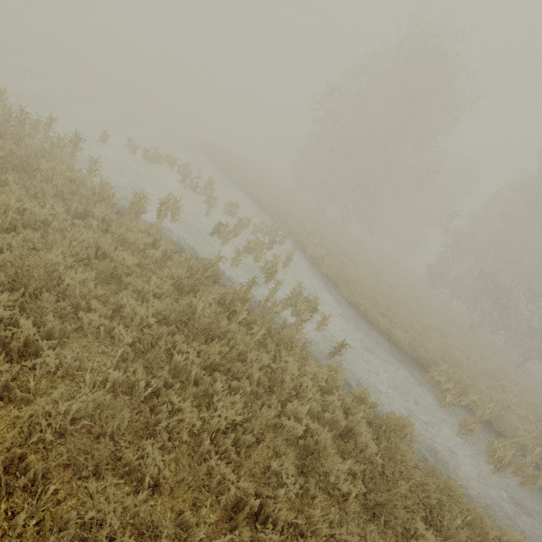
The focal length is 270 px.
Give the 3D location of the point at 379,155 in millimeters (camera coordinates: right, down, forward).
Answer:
(10246, -10884, 25516)

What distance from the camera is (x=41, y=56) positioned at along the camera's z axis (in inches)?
828

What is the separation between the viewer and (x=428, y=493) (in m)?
4.41

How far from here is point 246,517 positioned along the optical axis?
131 inches

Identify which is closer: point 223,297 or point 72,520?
point 72,520

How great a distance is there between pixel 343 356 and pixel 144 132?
19584 mm

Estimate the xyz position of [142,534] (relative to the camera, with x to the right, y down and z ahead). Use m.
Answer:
(-1.29, 2.65, 2.72)

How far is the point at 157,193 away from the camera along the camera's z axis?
36.0 feet

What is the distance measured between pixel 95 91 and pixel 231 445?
27267 mm

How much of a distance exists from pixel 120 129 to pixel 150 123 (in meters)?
7.69

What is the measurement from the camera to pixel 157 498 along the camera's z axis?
9.89 feet

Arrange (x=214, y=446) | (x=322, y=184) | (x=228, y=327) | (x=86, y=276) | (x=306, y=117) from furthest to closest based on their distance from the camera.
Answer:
(x=306, y=117) → (x=322, y=184) → (x=228, y=327) → (x=86, y=276) → (x=214, y=446)

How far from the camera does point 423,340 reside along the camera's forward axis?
12508mm

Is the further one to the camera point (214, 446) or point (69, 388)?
point (214, 446)

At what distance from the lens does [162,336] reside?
457 centimetres

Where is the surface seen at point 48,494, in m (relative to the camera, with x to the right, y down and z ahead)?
(-2.00, 2.02, 2.44)

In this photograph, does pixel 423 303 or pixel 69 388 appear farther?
pixel 423 303

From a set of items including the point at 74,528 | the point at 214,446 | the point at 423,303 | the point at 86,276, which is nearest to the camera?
the point at 74,528

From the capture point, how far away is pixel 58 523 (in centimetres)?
248

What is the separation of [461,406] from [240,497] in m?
10.3
